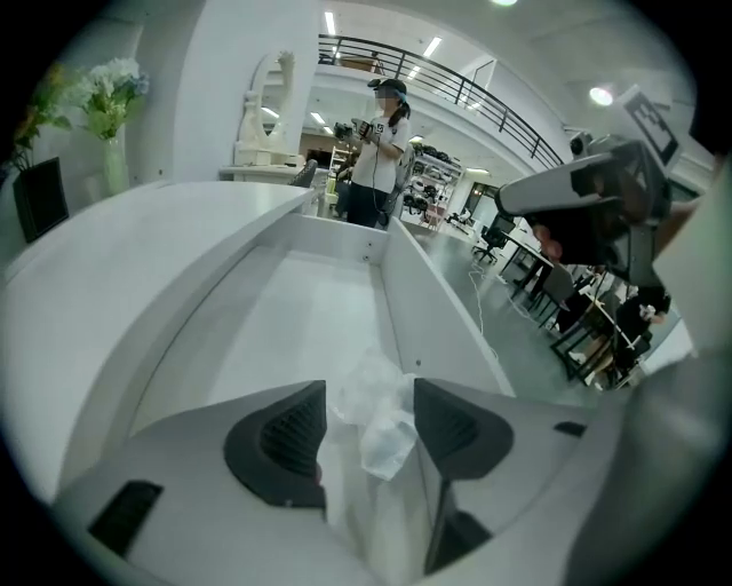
### Estimate the camera's range to the point seen at (300, 315). [m] Tell me briefly.
About 0.228 meters.

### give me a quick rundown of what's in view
A gripper is holding a crumpled, translucent white item over an open white drawer. Behind it, a person in a white top and dark headgear stands holding some equipment, with flowers in vases off to the left. Desks, chairs and other people are on the right, and a railed upper level runs along the back.

### closest to cam between the spot at (383, 157) and the spot at (462, 250)? Answer in a sentence.
The spot at (383, 157) is closest.

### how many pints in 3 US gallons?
3 US gallons is 24 US pints.

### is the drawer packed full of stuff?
No, it's mostly empty.

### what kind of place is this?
An indoor office or lab-style workspace.

